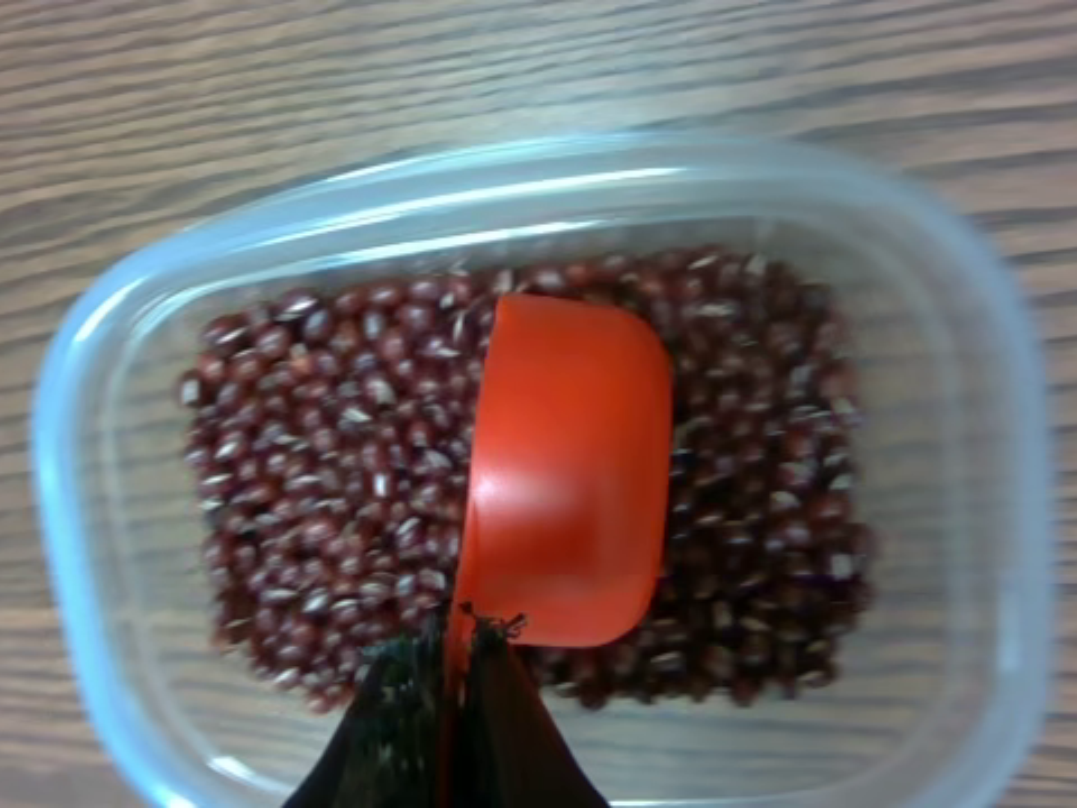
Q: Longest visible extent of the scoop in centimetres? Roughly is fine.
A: 6 cm
